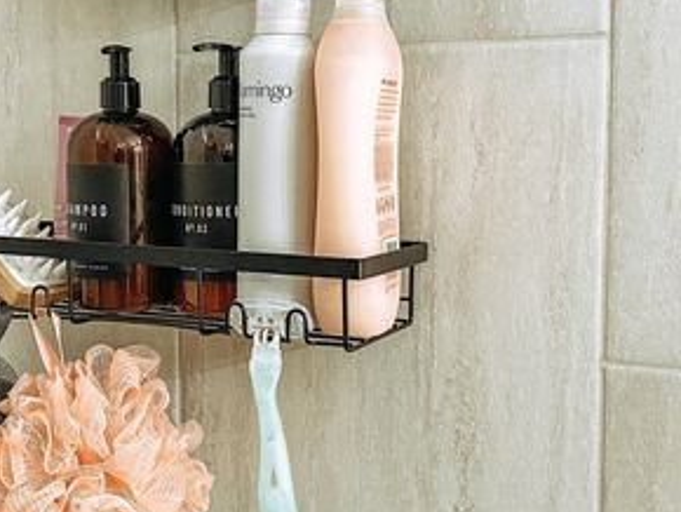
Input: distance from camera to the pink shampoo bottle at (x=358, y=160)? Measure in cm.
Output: Around 121 centimetres.
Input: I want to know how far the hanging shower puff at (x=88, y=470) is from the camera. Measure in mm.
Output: Around 1268 millimetres.
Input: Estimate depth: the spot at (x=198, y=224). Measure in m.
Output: Around 1.27 metres.
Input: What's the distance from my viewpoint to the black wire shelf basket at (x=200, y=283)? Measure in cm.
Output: Around 126 centimetres.
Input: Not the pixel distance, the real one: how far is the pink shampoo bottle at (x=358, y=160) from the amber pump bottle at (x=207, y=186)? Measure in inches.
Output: Around 5 inches.
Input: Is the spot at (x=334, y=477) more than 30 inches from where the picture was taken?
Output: Yes.
